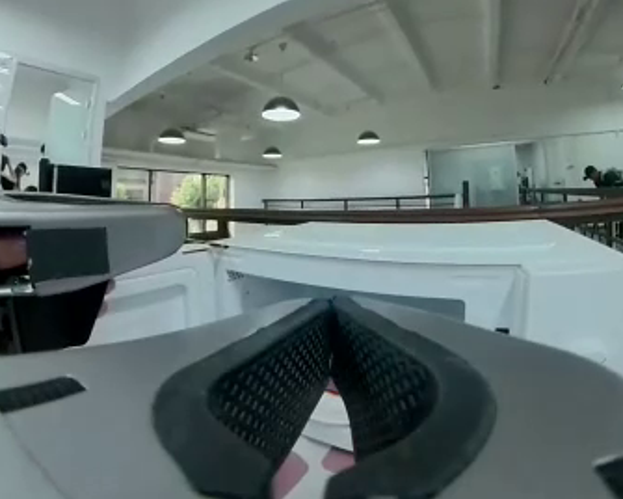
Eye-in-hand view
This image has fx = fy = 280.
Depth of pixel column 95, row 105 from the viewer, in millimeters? around 2372 mm
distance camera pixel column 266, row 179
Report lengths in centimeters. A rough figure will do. around 661 cm
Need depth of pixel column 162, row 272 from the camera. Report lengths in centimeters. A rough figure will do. around 31 cm
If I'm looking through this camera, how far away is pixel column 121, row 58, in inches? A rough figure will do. around 92 in
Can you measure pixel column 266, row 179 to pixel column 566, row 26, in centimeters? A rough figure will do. around 667 cm
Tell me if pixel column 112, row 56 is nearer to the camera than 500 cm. yes
